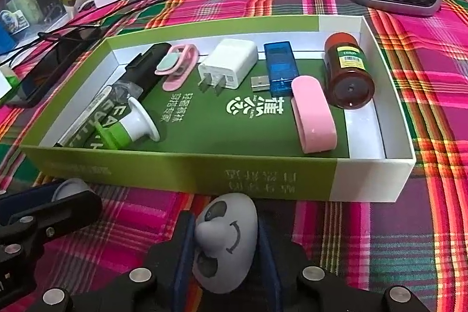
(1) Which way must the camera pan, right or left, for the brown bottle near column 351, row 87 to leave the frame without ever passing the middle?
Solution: left
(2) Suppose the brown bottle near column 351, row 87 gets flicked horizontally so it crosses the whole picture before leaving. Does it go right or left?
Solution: left
